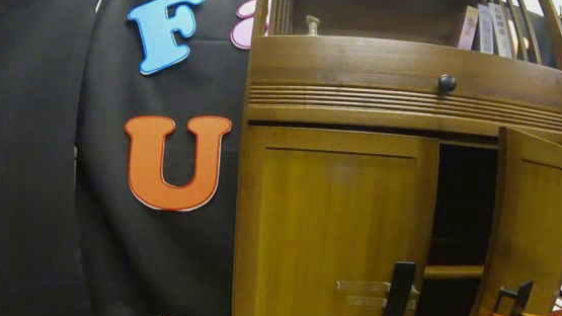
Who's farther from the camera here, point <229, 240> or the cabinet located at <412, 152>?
Point <229, 240> is further.
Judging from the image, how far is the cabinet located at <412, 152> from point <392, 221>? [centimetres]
Roughly 10.8 centimeters.
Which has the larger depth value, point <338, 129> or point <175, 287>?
Point <175, 287> is deeper.
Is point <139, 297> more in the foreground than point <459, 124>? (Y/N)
N
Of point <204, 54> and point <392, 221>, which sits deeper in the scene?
Point <204, 54>, it's more distant.
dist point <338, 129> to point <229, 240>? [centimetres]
Roughly 54.5 centimeters.
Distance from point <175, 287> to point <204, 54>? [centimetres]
77.4 centimeters or so.
